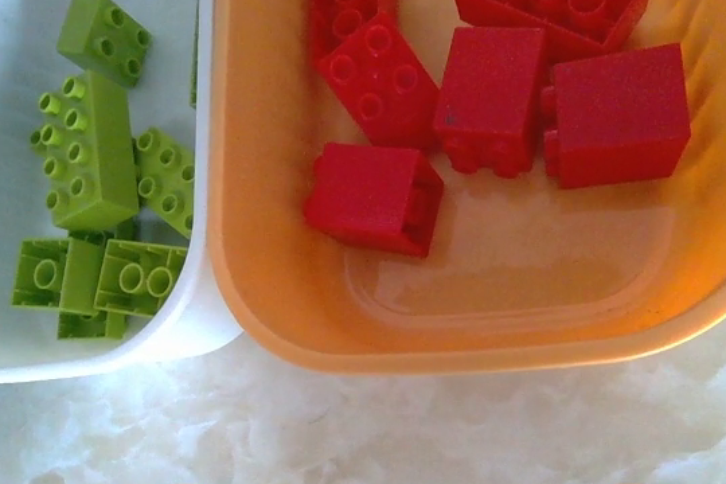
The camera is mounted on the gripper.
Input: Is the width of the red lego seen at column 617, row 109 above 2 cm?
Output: Yes.
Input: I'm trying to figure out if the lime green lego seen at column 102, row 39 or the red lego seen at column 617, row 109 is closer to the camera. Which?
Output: Between the lime green lego seen at column 102, row 39 and the red lego seen at column 617, row 109, the lens is nearest to the red lego.
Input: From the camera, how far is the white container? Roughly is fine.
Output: From the look of it, the white container is 28 cm from the camera.
